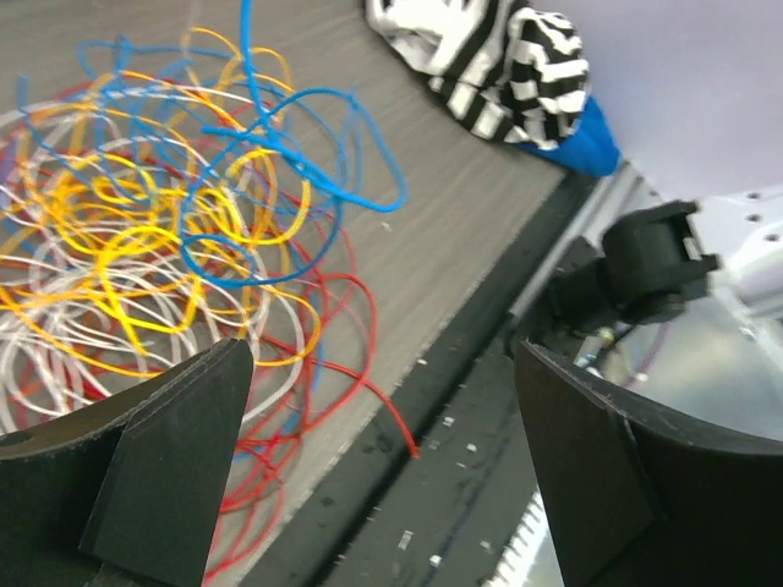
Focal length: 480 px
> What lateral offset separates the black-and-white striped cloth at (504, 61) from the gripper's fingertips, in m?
right by 0.120
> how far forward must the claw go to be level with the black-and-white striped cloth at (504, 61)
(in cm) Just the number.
40.6
